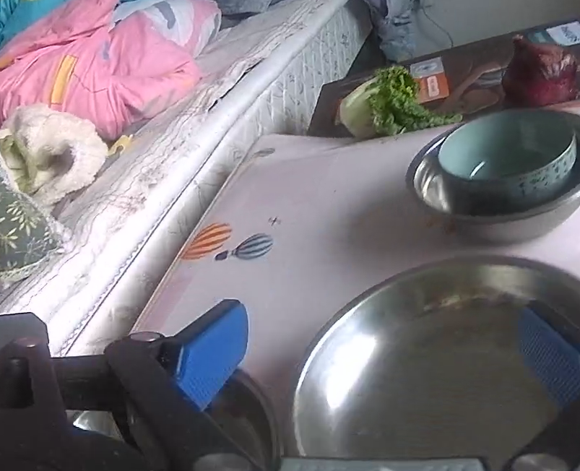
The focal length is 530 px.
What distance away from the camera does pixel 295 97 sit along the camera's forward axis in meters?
1.158

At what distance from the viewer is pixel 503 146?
0.438 m

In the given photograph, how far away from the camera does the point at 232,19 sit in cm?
146.2

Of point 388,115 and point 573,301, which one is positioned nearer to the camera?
point 573,301

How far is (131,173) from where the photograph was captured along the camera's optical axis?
0.707 metres

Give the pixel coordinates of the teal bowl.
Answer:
(508, 161)

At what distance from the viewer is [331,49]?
139.7cm

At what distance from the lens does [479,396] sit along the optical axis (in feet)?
0.986

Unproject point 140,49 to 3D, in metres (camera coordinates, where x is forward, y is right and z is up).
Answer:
(0.990, -0.302, 0.353)

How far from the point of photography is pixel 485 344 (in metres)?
0.328

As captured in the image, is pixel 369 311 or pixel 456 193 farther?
pixel 456 193

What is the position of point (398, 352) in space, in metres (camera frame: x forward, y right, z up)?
(0.352, 0.071, -0.079)

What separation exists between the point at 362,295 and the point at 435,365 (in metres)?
0.069

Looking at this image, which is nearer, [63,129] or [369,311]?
[369,311]

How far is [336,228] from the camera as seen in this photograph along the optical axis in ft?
1.678

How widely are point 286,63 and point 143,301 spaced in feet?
2.011

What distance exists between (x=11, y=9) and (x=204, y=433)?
1.279 meters

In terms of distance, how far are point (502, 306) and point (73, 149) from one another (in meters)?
0.617
